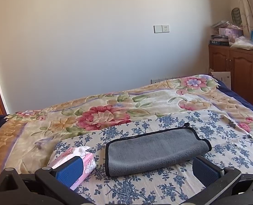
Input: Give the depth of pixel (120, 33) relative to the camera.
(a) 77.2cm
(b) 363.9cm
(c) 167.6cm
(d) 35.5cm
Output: (c) 167.6cm
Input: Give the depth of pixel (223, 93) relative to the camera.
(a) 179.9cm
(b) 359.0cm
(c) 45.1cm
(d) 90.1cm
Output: (d) 90.1cm
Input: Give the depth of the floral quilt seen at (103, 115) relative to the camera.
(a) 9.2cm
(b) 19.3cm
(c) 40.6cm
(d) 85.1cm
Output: (d) 85.1cm
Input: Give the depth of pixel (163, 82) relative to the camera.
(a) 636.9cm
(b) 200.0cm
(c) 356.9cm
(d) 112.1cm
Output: (d) 112.1cm
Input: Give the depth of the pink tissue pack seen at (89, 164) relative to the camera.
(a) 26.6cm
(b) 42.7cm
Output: (b) 42.7cm
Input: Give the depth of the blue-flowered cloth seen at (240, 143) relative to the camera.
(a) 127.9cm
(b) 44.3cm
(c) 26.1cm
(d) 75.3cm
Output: (b) 44.3cm
